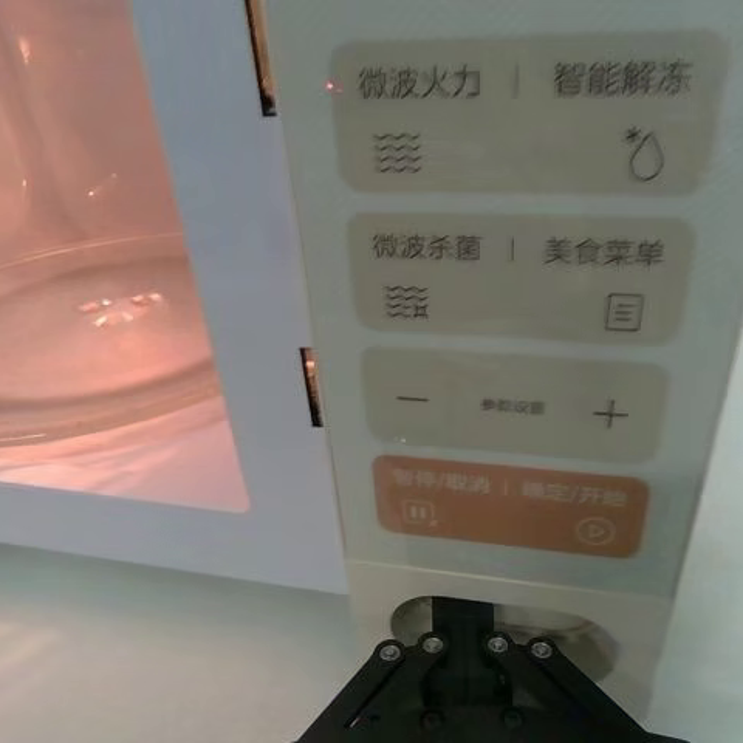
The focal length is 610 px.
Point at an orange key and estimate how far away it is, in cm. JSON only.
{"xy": [508, 513], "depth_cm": 13.5}
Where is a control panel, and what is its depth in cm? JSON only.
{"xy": [508, 308], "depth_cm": 11.0}
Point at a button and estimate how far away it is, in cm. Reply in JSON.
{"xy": [578, 640], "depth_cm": 16.2}
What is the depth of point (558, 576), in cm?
14.2
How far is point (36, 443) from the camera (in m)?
0.233
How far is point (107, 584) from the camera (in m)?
0.234
